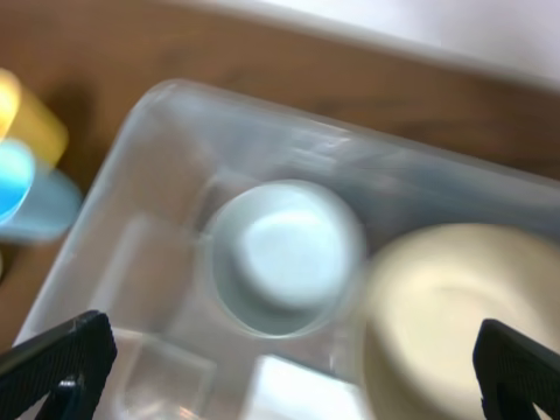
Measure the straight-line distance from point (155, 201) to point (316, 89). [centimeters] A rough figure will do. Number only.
21
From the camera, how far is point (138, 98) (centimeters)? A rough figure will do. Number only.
44
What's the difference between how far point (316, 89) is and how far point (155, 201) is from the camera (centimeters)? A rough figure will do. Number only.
10
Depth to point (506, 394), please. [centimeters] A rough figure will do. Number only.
8
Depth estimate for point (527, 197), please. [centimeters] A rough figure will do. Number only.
24
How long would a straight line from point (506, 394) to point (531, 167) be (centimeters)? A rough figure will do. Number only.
34
